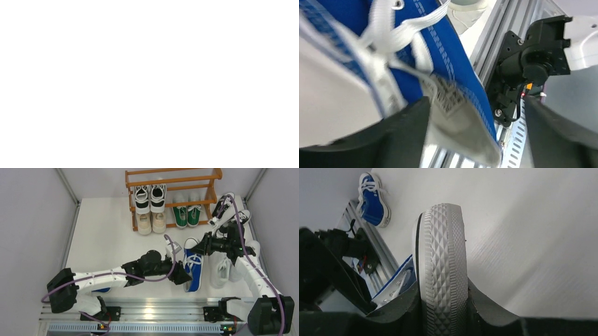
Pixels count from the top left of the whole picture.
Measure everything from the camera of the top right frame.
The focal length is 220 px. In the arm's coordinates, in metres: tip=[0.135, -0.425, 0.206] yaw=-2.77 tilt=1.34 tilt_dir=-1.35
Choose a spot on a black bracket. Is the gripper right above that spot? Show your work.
Black bracket: at (530, 59)
Where the gripper would land: (452, 113)
Gap right in the picture ≈ 0.141 m
Gap up in the picture ≈ 0.108 m
Picture right, in the arm's axes = (cos(yaw), sin(yaw)) = (cos(-2.77), sin(-2.77)) = (-0.932, -0.363)
Picture up, in the arm's axes = (-sin(yaw), cos(yaw)) = (0.363, -0.932)
Move = gap right * picture right + gap up * picture up = 0.141 * (-0.932, -0.363) + 0.108 * (0.363, -0.932) = (-0.092, -0.152) m
Target = tip + move = (0.135, -0.425) + (-0.092, -0.152) = (0.043, -0.577) m
Distance to move = sqrt((-0.092)^2 + (-0.152)^2) = 0.178 m
Lined up (within 0.02 m)? 0.178 >= 0.02, so no
